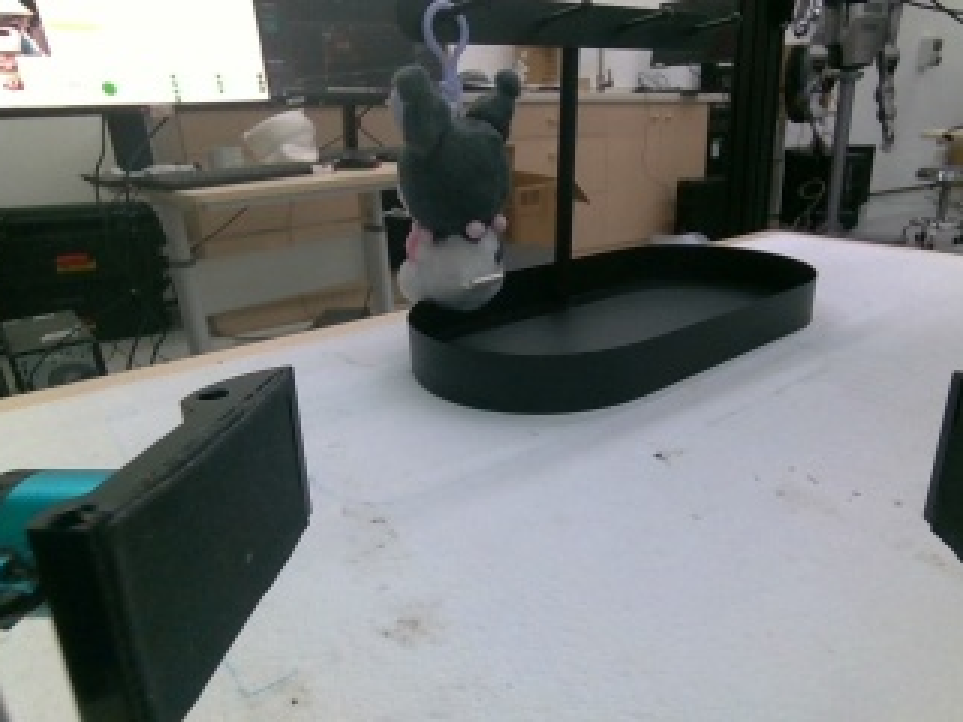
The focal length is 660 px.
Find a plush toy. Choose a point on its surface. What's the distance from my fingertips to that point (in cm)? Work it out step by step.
Where the fingertips would meet: at (607, 404), depth: about 11.4 cm
Plush toy: at (455, 169), depth: about 33.5 cm
Ahead = object depth - fingertip depth = 33.5 - 11.4 = 22.1 cm
Right of the fingertips: about -5.9 cm
Down from the fingertips: about -10.6 cm
Total distance = sqrt(ahead^2 + right^2 + down^2) = sqrt(22.1^2 + (-5.9)^2 + (-10.6)^2) = 25.2 cm
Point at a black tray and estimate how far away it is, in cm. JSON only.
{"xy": [606, 323], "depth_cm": 43.6}
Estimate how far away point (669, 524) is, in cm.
22.7
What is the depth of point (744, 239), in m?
0.696
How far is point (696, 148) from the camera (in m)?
3.530
